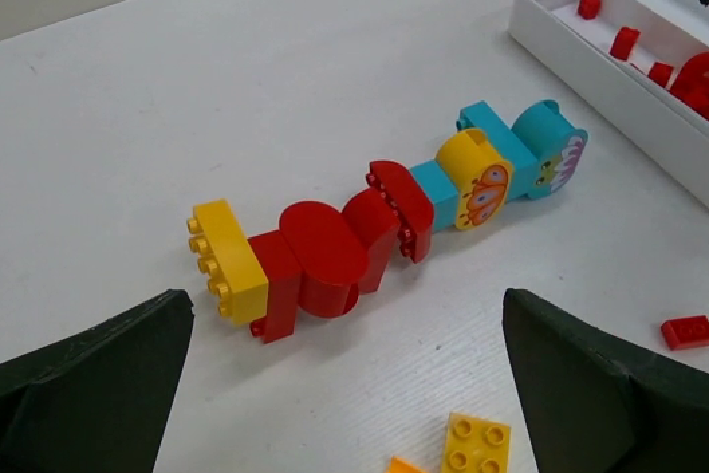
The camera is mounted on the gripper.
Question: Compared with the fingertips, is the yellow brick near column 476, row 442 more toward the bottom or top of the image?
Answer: bottom

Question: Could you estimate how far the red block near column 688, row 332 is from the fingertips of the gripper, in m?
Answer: 0.245

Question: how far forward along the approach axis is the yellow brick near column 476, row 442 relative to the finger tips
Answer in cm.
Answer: 0.5

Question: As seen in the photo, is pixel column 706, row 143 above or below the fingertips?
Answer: above

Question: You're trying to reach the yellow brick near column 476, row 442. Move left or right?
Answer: right

